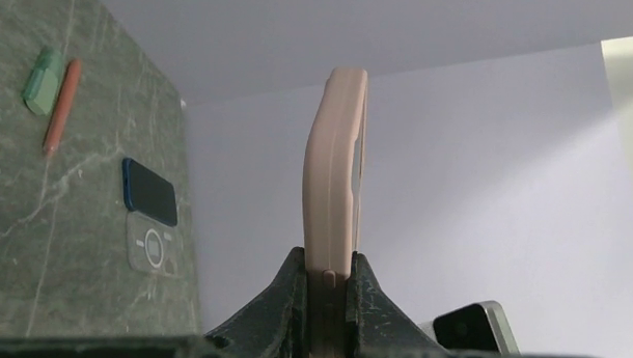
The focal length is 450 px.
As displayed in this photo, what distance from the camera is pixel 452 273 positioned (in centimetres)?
82.9

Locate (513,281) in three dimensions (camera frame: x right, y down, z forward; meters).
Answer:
(0.377, 0.197, 0.818)

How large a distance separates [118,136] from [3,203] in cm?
23.8

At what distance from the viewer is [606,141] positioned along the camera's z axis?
874 millimetres

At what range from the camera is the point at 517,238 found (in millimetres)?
838

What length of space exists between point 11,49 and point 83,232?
0.185m

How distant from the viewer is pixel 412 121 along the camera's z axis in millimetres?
912

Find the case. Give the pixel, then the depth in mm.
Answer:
(335, 183), 104 mm

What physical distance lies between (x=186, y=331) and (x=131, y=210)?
231mm

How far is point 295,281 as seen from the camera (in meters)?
0.110

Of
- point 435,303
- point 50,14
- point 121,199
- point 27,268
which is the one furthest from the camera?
point 435,303

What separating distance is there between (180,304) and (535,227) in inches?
26.17

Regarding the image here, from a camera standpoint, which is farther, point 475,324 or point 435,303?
point 435,303

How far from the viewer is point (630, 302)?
2.613 ft

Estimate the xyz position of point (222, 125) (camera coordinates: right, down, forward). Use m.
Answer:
(-0.188, -0.108, 0.940)

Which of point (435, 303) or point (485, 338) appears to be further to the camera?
point (435, 303)

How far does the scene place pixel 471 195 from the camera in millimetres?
865

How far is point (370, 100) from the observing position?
0.931 metres
